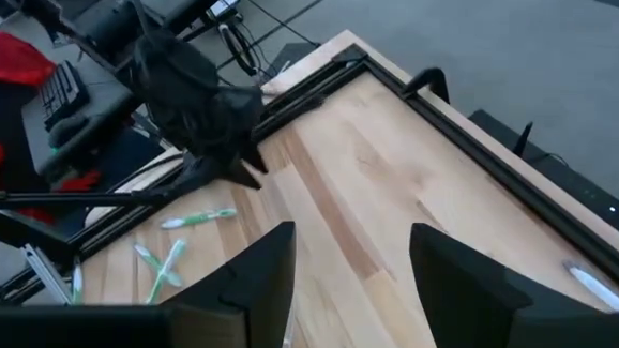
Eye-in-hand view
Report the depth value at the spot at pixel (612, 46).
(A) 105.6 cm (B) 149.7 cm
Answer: B
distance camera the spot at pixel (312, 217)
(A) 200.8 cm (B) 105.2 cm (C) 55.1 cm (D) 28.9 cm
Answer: C
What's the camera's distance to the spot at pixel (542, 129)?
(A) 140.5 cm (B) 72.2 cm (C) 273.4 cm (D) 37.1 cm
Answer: A
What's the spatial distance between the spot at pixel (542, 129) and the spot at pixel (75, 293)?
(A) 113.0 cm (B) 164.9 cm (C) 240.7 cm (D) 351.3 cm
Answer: B
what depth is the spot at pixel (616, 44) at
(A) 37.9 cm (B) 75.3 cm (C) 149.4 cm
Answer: C
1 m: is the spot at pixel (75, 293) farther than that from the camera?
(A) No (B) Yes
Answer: A
